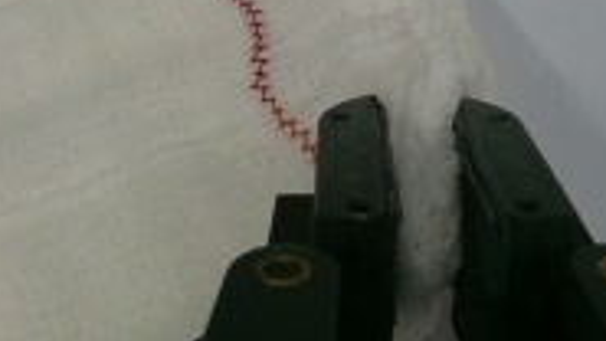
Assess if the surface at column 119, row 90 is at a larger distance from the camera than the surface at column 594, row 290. Yes.
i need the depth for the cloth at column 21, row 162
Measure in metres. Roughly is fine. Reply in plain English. 0.13 m.
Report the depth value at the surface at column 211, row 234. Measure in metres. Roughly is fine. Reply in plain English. I'd say 0.11 m.
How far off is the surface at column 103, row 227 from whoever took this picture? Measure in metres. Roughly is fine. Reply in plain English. Looks like 0.12 m.
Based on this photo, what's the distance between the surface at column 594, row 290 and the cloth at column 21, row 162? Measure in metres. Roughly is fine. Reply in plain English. Roughly 0.10 m in a straight line.
